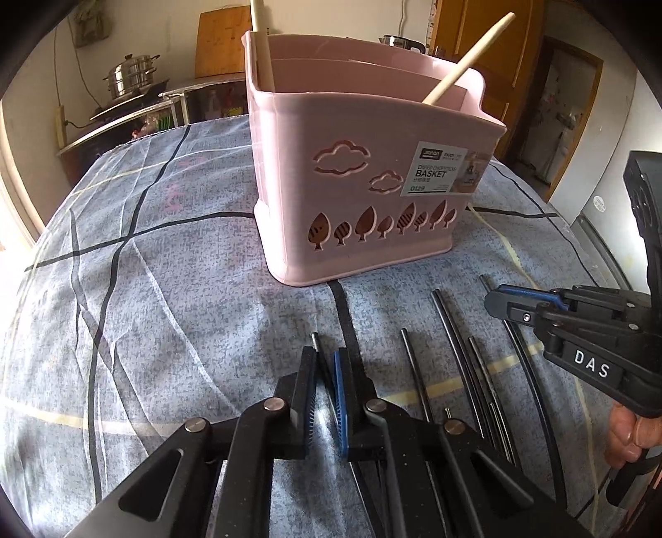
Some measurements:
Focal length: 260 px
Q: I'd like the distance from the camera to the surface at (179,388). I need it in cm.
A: Approx. 10.7 cm
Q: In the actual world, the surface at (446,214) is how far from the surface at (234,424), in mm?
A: Approx. 170 mm
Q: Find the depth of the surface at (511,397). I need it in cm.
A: Approx. 11.6 cm
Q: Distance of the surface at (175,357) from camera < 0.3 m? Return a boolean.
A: True
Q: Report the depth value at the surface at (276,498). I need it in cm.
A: Approx. 8.3 cm
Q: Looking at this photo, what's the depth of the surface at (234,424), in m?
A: Approx. 0.069 m
